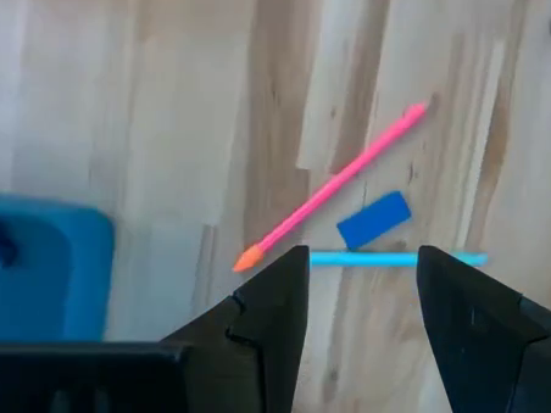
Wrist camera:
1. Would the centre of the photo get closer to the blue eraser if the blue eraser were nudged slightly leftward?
yes
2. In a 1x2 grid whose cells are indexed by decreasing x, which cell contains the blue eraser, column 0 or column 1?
column 0
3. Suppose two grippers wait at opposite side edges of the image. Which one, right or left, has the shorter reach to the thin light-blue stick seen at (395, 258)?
right
